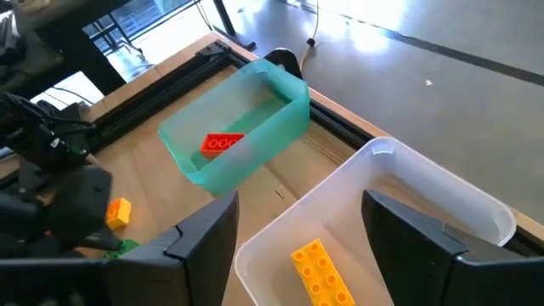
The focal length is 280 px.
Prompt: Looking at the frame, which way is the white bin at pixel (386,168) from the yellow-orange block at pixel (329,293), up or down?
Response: up

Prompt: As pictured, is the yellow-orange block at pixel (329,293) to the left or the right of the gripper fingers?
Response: right

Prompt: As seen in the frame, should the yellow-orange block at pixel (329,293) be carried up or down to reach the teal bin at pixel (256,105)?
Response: up

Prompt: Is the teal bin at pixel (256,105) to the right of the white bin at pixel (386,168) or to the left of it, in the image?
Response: left

